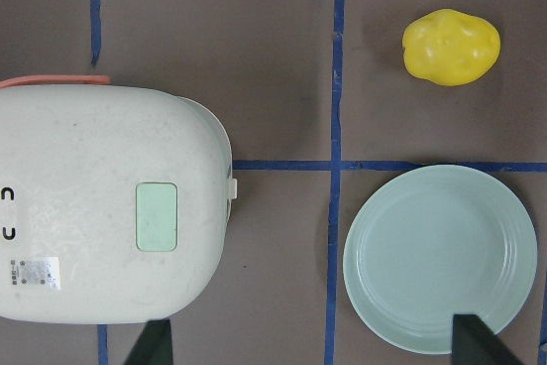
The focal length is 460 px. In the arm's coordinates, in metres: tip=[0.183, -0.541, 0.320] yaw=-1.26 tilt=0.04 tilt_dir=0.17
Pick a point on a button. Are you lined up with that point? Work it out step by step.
Button: pixel (157, 198)
Spot straight below the gripper: (285, 198)
Error right in the image ≈ -0.086 m
Error up in the image ≈ 0.029 m
Image right, in the arm's axes = (cos(yaw), sin(yaw)) = (cos(-1.26), sin(-1.26)) = (0.306, -0.952)
Image up, in the arm's axes = (-sin(yaw), cos(yaw)) = (0.952, 0.306)
Move = error right · image right + error up · image up = -0.086 · (0.306, -0.952) + 0.029 · (0.952, 0.306) = (0.001, 0.091) m
Target = tip + move = (0.183, -0.541) + (0.001, 0.091) = (0.184, -0.450) m
Length of the move = √(0.001² + 0.091²) = 0.091 m
Lined up (within 0.02 m)? 0.091 ≥ 0.02, so no
